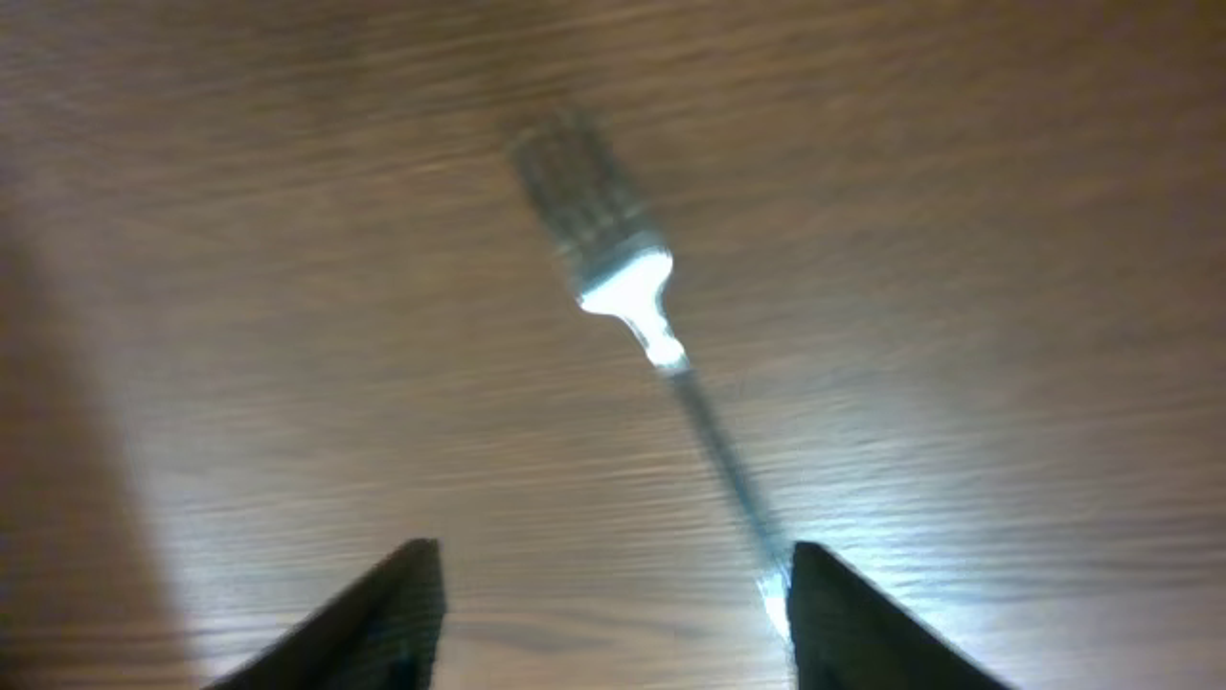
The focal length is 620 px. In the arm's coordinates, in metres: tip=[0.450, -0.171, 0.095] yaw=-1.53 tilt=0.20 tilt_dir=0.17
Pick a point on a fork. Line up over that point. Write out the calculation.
Fork: pixel (589, 204)
Where the gripper would land: (617, 379)
Gap right in the image ≈ -0.009 m
Gap up in the image ≈ 0.053 m
Image right, in the arm's axes = (cos(yaw), sin(yaw)) = (cos(-1.53), sin(-1.53)) = (0.041, -0.999)
Image up, in the arm's axes = (-sin(yaw), cos(yaw)) = (0.999, 0.041)
Move = gap right × image right + gap up × image up = -0.009 × (0.041, -0.999) + 0.053 × (0.999, 0.041) = (0.053, 0.011) m
New position = tip + move = (0.450, -0.171) + (0.053, 0.011) = (0.503, -0.160) m
Distance to move = √(0.053² + 0.011²) = 0.054 m
Lined up before the move (within 0.02 m)? 0.054 ≥ 0.02, so no
